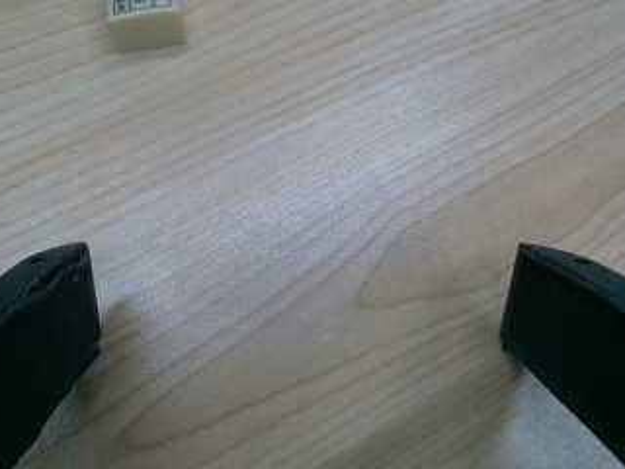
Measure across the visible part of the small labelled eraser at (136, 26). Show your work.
Actual size: about 2.2 cm
Edge pixels: (110, 26), (184, 26)
Size in the image = 184 - 110 = 74 px
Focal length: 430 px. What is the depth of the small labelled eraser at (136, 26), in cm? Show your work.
Depth = focal length * actual size / size in the image = 430 * 2.2 / 74 = 12.8 cm
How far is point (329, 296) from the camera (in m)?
0.10
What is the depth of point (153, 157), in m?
0.12
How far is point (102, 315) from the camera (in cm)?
10.0
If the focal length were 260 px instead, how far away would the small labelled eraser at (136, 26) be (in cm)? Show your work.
Depth = focal length * actual size / size in the image = 260 * 2.2 / 74 = 7.7 cm
